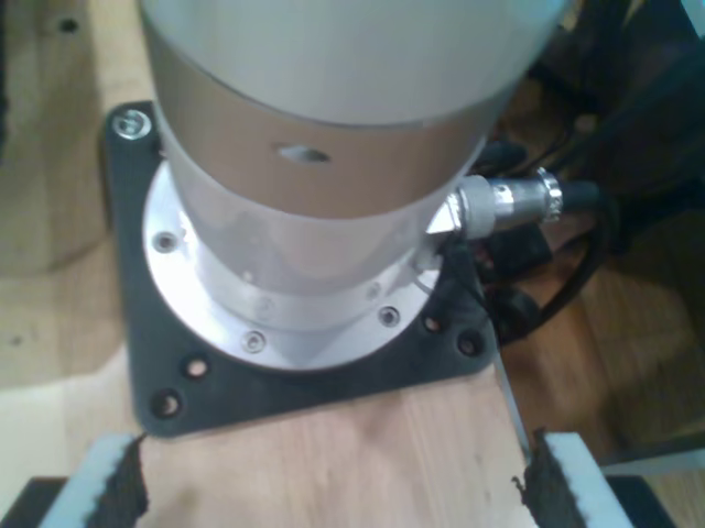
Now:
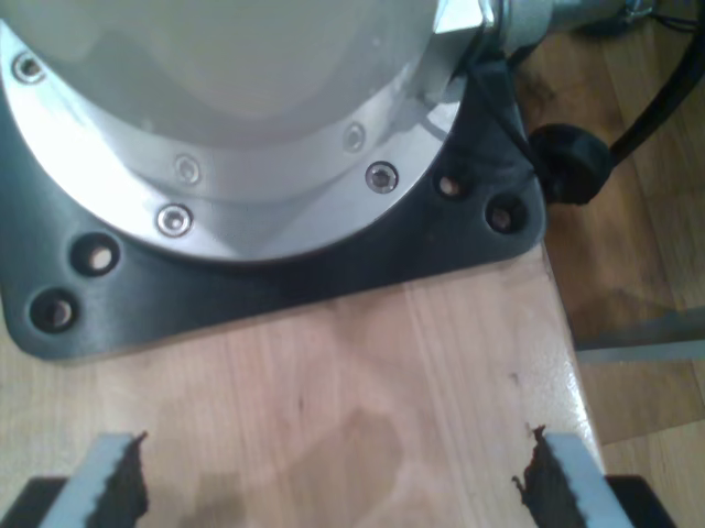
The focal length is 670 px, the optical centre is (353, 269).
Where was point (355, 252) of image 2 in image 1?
[371, 365]
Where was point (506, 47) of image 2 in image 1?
[468, 238]
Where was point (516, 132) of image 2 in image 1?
[474, 290]
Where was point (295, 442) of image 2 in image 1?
[325, 501]
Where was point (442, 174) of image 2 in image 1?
[427, 315]
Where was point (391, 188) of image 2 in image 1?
[394, 324]
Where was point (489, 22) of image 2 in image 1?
[458, 227]
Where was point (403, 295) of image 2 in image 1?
[400, 398]
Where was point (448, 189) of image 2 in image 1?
[431, 326]
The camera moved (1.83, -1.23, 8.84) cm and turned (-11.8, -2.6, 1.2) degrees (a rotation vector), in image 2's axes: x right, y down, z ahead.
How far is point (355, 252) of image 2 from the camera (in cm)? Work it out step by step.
In image 1: (371, 365)
Lens distortion: small
Corrected for the turn = (371, 365) rotated by (11.8, 2.6, -1.2) degrees = (402, 226)
Parallax in x = 402 - 355 = 47 px
Pixels from centre = 402 - 353 = 49 px
Depth = (focal length * move right - pixels from centre * move ahead) / parallax = (670 * 1.83 - 49 * 8.84) / 47 = (1226.1 - 433.16) / 47 = 792.94 / 47 = 16.9 cm
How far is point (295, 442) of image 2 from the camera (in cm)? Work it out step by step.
In image 1: (325, 501)
Lens distortion: small
Corrected for the turn = (325, 501) rotated by (11.8, 2.6, -1.2) degrees = (359, 355)
Parallax in y = 355 - 442 = -87 px
Pixels from centre = 355 - 269 = 86 px
Depth = (focal length * move down - pixels from centre * move ahead) / parallax = (670 * (-1.23) - 86 * 8.84) / (-87) = (-824.1 - 760.24) / (-87) = -1584.34 / (-87) = 18.2 cm
